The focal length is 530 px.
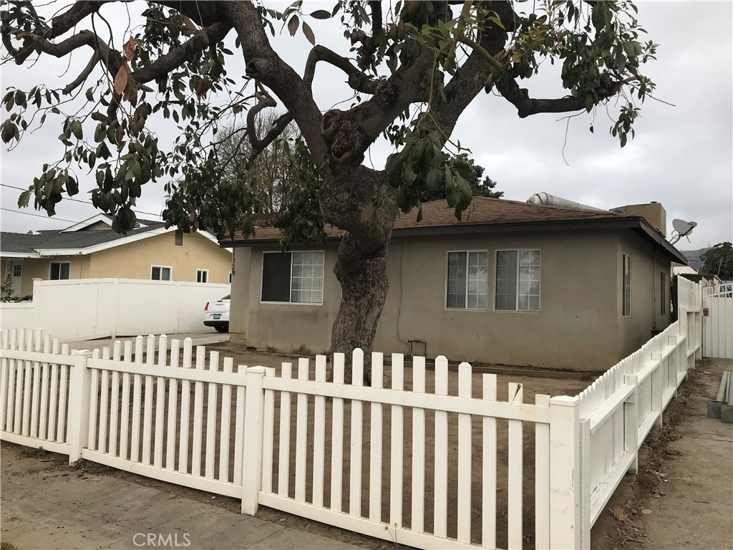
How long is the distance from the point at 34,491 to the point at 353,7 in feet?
27.1

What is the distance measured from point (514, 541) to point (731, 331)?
1363 cm

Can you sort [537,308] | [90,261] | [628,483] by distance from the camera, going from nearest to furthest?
[628,483] < [537,308] < [90,261]

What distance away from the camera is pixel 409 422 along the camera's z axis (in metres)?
5.92

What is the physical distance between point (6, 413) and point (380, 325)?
785cm

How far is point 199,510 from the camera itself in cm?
382

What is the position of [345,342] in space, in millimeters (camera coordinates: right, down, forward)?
(-289, 926, 7254)

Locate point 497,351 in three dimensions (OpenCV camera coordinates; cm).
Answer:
(266, 156, 1075)

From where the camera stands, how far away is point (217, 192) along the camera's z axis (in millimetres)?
9578

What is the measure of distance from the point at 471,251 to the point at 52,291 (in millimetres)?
12170

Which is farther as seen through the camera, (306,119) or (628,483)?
(306,119)

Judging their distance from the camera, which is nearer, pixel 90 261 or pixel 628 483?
pixel 628 483

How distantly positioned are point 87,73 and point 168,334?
14.2m

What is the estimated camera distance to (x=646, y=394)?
216 inches

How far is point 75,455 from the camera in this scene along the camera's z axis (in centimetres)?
479

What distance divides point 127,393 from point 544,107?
27.0 feet

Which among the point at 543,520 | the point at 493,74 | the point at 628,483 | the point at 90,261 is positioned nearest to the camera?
the point at 543,520

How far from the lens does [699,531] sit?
3.67m

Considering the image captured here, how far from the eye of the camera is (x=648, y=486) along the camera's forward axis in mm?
4492

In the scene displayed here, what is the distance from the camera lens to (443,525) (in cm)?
310

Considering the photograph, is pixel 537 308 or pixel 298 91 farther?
pixel 537 308

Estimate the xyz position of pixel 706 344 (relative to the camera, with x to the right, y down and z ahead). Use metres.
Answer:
(8.82, 1.79, 13.76)

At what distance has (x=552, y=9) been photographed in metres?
6.38
